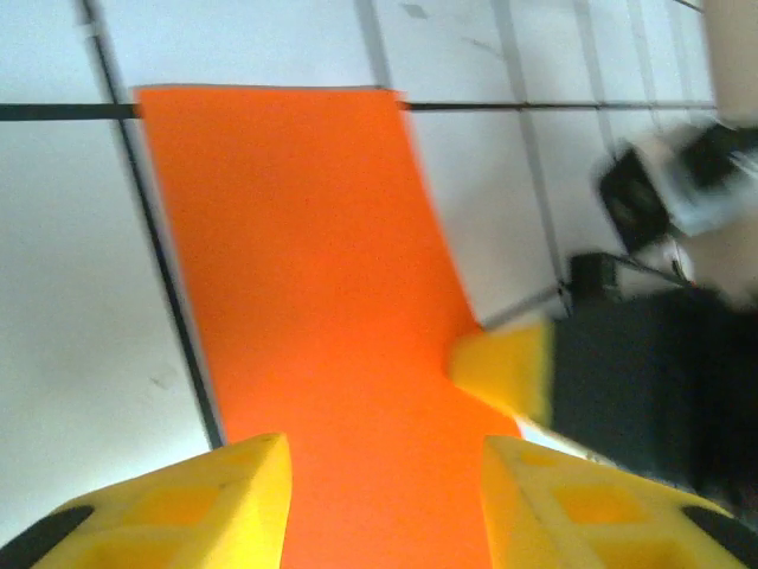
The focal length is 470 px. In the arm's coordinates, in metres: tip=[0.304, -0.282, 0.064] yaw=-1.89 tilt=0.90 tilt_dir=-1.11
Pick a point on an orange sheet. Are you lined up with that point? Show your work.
Orange sheet: at (329, 305)
Where the gripper would land if lowered straight down: (248, 420)
Offset right in the picture ~ 0.028 m
Offset up in the picture ~ 0.036 m
Picture right, in the arm's axes = (cos(yaw), sin(yaw)) = (cos(-1.89), sin(-1.89)) = (-0.314, -0.949)
Picture up, in the arm's axes = (-sin(yaw), cos(yaw)) = (0.949, -0.314)
Move = offset right * picture right + offset up * picture up = 0.028 * (-0.314, -0.949) + 0.036 * (0.949, -0.314) = (0.025, -0.038) m
Target = tip + move = (0.304, -0.282) + (0.025, -0.038) = (0.329, -0.320) m
Distance to move = sqrt(0.025**2 + (-0.038)**2) = 0.045 m
Lined up (within 0.02 m)? 0.045 >= 0.02, so no
